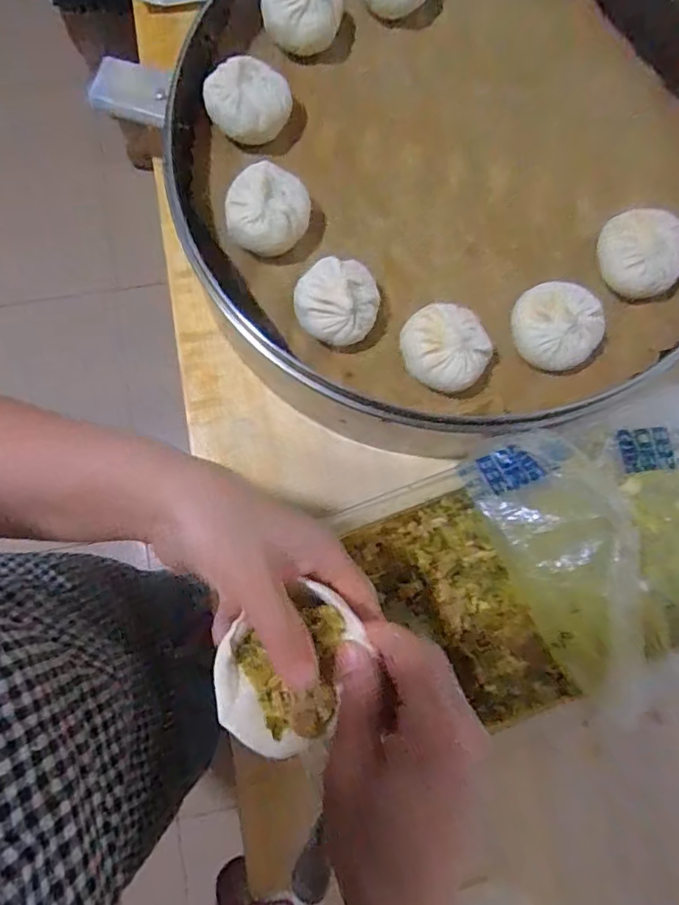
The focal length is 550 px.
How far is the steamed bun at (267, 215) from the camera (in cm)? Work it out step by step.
Edges: (267, 160), (267, 258)
Actual span ≈ 7.2 cm
Span in pixels = 258 − 160 = 98 px
Distance = focal length × actual span ÷ span in pixels = 550 × 7.2 ÷ 98 = 40.4 cm
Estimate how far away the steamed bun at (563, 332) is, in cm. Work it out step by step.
Edges: (510, 327), (606, 327)
Actual span ≈ 6.9 cm
Span in pixels = 606 − 510 = 96 px
Distance = focal length × actual span ÷ span in pixels = 550 × 6.9 ÷ 96 = 39.5 cm
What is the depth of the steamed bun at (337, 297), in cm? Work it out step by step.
Edges: (335, 256), (335, 348)
Actual span ≈ 6.5 cm
Span in pixels = 348 − 256 = 92 px
Distance = focal length × actual span ÷ span in pixels = 550 × 6.5 ÷ 92 = 38.9 cm
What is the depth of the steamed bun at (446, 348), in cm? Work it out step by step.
Edges: (399, 348), (493, 348)
Actual span ≈ 6.7 cm
Span in pixels = 493 − 399 = 94 px
Distance = focal length × actual span ÷ span in pixels = 550 × 6.7 ÷ 94 = 39.2 cm
